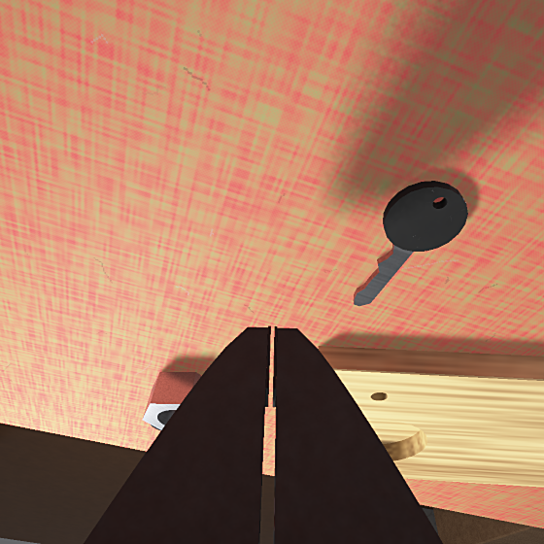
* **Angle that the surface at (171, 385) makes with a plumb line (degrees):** 0°
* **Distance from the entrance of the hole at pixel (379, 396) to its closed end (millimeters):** 4 millimetres
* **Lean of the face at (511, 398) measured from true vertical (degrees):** 90°
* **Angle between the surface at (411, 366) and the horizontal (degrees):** 90°
